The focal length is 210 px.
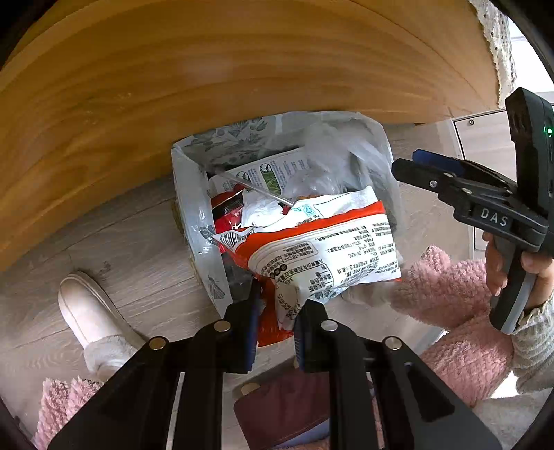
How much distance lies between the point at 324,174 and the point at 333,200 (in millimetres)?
134

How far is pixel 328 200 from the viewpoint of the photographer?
139 mm

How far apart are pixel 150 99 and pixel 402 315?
809 millimetres

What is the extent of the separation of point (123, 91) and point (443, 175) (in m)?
0.192

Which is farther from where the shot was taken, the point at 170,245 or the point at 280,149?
the point at 170,245

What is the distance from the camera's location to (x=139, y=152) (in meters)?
0.142

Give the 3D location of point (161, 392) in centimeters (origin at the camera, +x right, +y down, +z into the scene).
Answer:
(-3.7, 5.3, 4.9)

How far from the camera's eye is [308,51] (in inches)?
3.44

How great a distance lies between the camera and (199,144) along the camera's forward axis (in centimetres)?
16.9

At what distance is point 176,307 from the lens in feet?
1.101

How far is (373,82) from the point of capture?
0.149 meters

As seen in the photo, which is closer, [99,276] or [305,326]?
[305,326]

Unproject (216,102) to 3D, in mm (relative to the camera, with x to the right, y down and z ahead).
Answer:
(-40, -89, 123)

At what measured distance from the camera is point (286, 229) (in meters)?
0.116

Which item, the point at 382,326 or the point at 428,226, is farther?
the point at 428,226

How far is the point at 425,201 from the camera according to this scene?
63.9 centimetres

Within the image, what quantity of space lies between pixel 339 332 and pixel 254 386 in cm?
44.9
